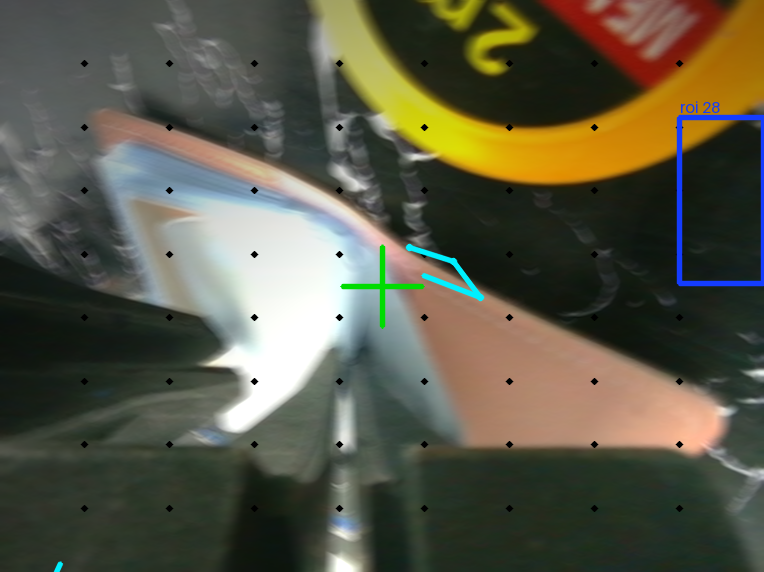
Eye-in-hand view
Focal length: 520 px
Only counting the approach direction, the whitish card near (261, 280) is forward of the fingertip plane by 1 cm.
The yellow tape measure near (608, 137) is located 10 cm from the end effector's fingertips.
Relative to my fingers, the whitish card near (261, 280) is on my left.
